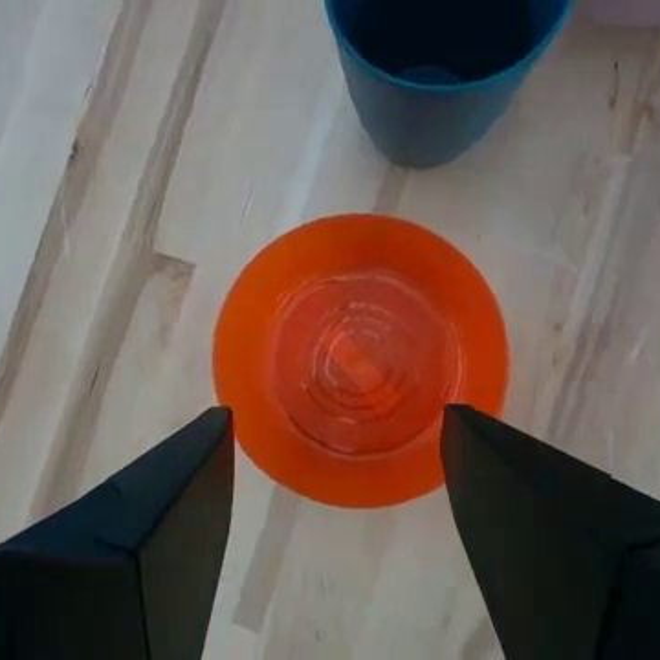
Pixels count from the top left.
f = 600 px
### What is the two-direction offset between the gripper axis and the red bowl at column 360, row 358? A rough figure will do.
Go 3 cm right and 5 cm down.

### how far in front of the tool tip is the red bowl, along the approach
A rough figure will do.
16 cm or so.

